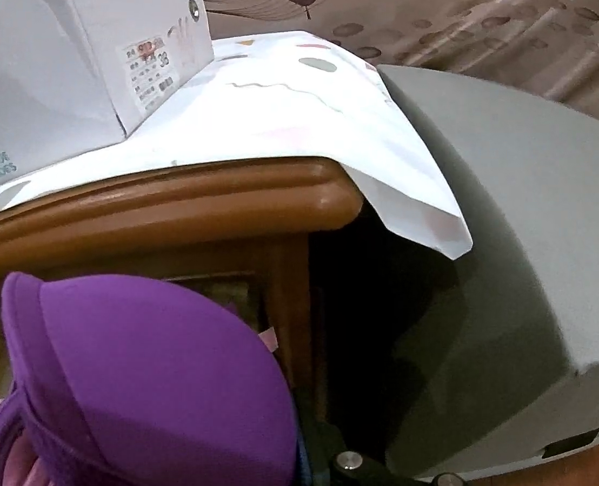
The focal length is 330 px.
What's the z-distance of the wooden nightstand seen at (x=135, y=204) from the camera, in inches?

About 4.6 inches.

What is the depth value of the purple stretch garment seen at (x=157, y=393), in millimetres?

60 millimetres or so.

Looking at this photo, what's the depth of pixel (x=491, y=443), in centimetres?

Somewhere near 13.5 centimetres.

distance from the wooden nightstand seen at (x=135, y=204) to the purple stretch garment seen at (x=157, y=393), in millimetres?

Best guess: 81 millimetres.

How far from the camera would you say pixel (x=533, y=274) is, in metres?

Roughly 0.117 metres from the viewpoint.

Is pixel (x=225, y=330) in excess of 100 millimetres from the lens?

nope

